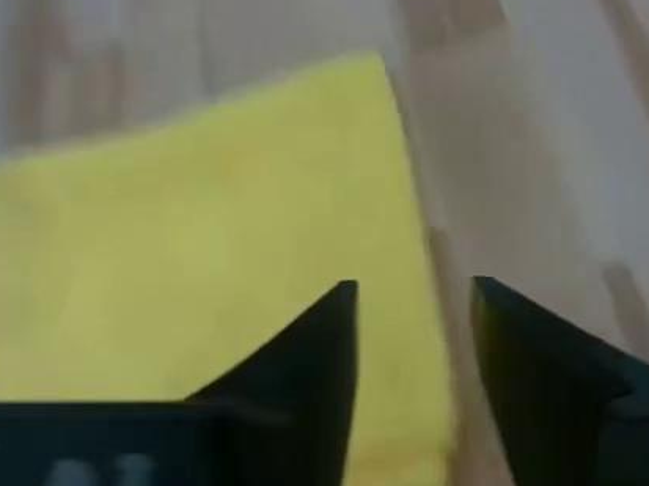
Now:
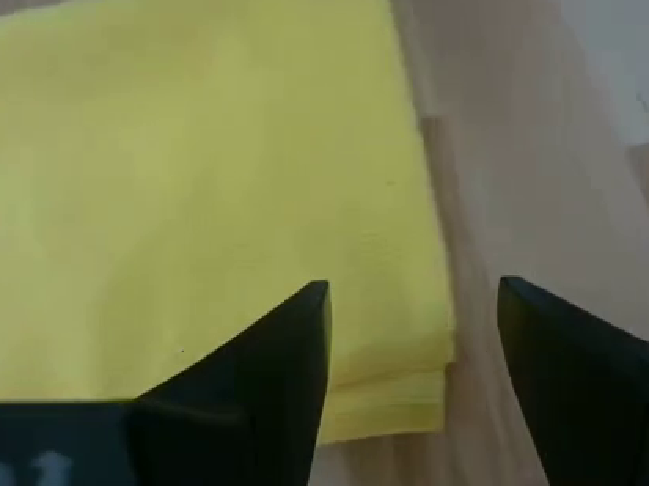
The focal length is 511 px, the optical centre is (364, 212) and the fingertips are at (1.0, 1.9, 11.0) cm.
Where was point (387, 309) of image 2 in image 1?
[397, 408]
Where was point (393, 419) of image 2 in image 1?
out of view
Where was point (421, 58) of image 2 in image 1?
[432, 186]
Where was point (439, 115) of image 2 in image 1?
[443, 228]
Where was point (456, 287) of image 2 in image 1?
[455, 385]
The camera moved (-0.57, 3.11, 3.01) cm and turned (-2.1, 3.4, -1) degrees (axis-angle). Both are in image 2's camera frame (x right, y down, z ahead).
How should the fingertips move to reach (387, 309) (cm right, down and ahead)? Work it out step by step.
Match in image 1: (397, 408)
Lens distortion: small
With the camera's turn undone = (397, 408) rotated by (2.1, -3.4, 1) degrees = (363, 387)
Parallax in y = 387 − 309 = 78 px
Pixels from centre = 387 − 212 = 175 px
Depth = (focal length × move down − pixels from centre × move ahead) / parallax = (511 × 3.11 − 175 × 3.01) / 78 = (1589.21 − 526.75) / 78 = 1062.46 / 78 = 13.6 cm
Right of the camera = (x − centre x) × depth / focal length = (387 − 364) × 13.6 / 511 = 0.6 cm
Down from the camera = (y − centre y) × depth / focal length = (309 − 212) × 13.6 / 511 = 2.6 cm
From the fingertips = (right, down, depth) − fingertips = (0.6, 2.6, 13.6) − (1.0, 1.9, 11.0) = (-0.4, 0.7, 2.6) cm
Would the fingertips close on that exact spot? no
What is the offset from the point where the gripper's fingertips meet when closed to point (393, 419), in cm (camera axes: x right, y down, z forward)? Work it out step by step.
Match in image 1: out of view, so can't triangulate
Estimated depth ≈ 12.8 cm
Right of the camera = (x − centre x) × depth / focal length = (393 − 364) × 12.8 / 511 = 0.7 cm
Down from the camera = (y − centre y) × depth / focal length = (419 − 212) × 12.8 / 511 = 5.2 cm
From the fingertips = (right, down, depth) − fingertips = (0.7, 5.2, 12.8) − (1.0, 1.9, 11.0) = (-0.3, 3.3, 1.8) cm
Would the fingertips close on that exact spot? no
